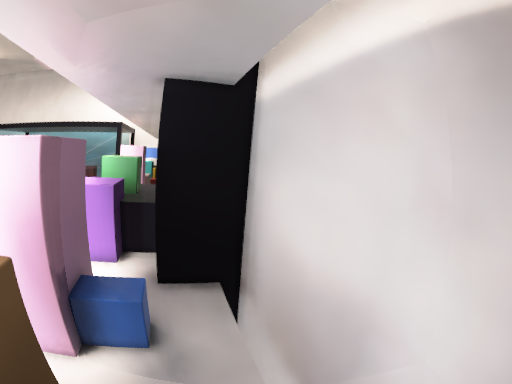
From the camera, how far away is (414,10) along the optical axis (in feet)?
0.437

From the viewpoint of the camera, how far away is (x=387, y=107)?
178 mm

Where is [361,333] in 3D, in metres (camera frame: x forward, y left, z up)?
(0.189, -0.096, -0.129)

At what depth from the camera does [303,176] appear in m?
0.309

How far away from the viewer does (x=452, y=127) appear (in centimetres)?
12.2

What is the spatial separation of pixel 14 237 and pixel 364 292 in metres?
0.380

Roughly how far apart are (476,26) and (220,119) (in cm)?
44.8

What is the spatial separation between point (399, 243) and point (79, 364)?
40.8 cm

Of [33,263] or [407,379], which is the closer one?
[407,379]

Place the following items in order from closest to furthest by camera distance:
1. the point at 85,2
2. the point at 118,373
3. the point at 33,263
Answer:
the point at 85,2
the point at 33,263
the point at 118,373

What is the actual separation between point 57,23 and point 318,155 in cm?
34.6

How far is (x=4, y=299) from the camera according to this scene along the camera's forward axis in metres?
0.108

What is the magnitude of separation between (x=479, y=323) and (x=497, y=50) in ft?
0.532

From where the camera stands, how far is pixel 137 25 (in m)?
0.216

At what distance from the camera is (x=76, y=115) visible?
3.069 m

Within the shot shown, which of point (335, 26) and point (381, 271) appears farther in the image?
point (335, 26)

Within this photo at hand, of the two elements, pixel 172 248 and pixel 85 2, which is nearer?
pixel 85 2

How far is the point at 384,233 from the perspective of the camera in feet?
0.592

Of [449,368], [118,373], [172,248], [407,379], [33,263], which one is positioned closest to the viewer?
[449,368]

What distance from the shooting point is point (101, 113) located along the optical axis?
3210 mm

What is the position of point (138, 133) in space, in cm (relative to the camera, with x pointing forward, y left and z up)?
(346.5, 179.6, 89.4)

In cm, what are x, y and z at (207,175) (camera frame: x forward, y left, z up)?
(49.3, 9.7, 3.3)

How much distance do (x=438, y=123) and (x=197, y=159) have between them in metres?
0.422
